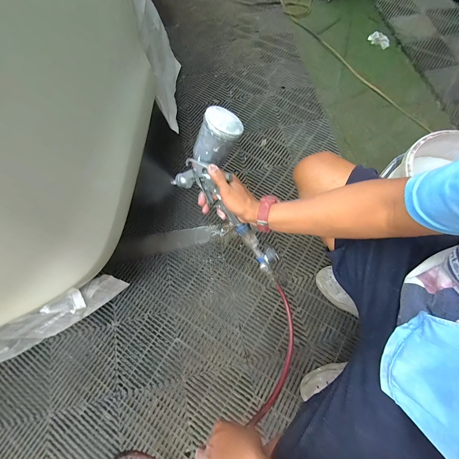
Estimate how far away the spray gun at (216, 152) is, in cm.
48.9
